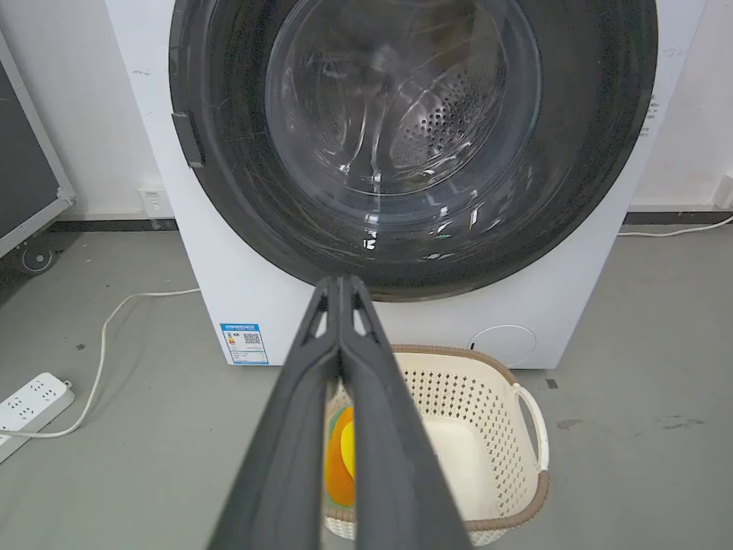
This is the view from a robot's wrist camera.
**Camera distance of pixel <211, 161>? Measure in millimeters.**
The depth is 422 mm.

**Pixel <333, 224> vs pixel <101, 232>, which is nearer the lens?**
Pixel <333, 224> is in front.

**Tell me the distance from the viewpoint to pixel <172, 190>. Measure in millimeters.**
Looks like 475 mm.

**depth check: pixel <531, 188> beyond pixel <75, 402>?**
no

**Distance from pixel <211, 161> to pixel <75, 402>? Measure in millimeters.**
Estimated: 598 mm.

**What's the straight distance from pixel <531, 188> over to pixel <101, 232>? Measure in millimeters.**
Around 1328 mm, point to point.

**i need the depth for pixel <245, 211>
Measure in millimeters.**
Looks like 459 mm.

